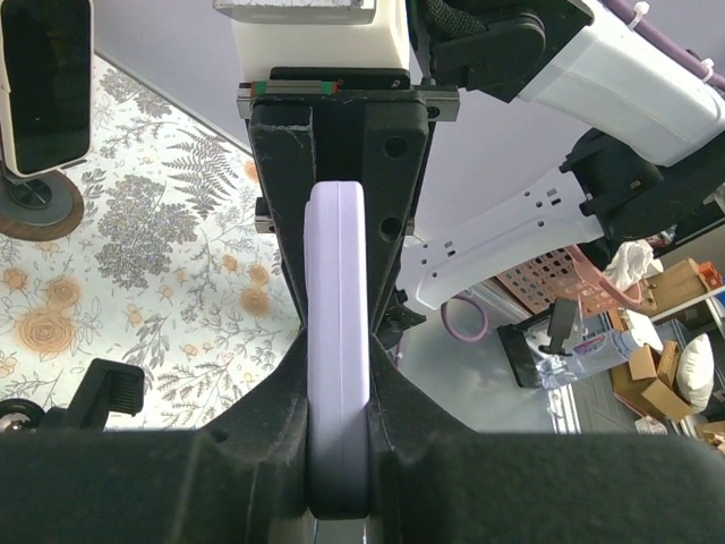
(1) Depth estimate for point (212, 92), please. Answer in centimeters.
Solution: Roughly 72.2 centimeters from the viewpoint.
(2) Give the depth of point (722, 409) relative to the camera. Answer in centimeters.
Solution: Maybe 331.5 centimeters.
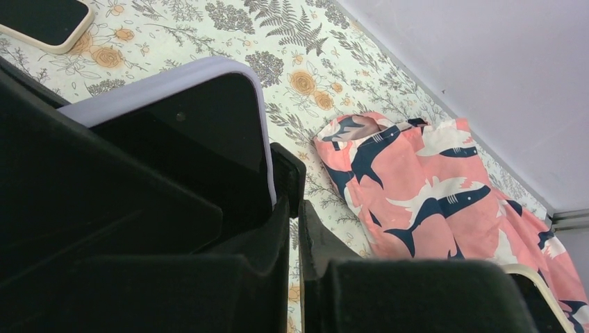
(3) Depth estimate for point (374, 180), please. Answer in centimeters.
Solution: Roughly 39.0 centimeters from the viewpoint.
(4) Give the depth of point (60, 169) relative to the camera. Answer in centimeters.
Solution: Maybe 5.8 centimeters.
